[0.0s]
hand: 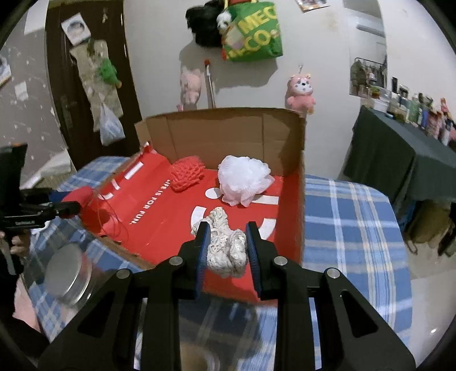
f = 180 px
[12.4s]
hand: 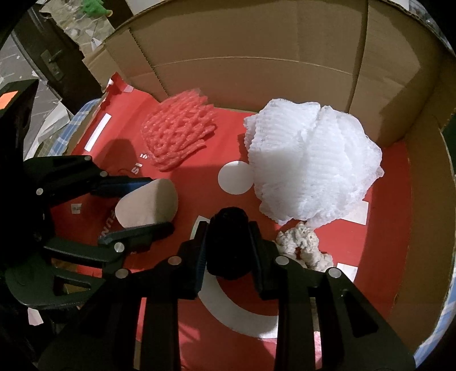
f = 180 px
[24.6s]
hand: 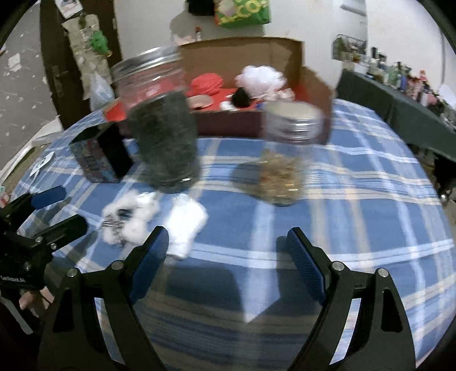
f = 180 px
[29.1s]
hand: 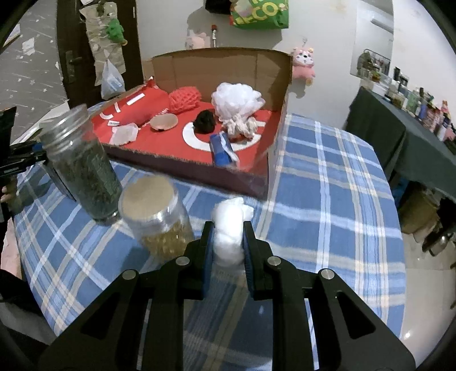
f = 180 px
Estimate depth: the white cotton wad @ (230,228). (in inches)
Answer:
4.2 inches
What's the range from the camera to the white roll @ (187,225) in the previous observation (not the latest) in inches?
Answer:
5.0 inches
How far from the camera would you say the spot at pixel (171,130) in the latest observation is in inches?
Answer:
11.8 inches
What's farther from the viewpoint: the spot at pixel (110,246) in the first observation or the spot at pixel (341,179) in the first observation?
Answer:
The spot at pixel (341,179) in the first observation
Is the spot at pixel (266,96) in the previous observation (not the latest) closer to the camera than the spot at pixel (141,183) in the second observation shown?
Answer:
No
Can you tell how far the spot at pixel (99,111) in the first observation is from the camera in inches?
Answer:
39.8 inches
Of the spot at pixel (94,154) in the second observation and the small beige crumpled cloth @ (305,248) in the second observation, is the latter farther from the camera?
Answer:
No
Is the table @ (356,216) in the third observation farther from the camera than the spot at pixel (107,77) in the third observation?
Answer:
No
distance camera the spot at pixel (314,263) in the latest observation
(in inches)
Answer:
5.2 inches
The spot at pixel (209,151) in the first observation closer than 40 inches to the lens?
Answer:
Yes
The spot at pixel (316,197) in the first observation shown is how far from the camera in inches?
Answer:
11.5 inches
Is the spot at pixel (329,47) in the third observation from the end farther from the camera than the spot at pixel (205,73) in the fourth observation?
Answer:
No
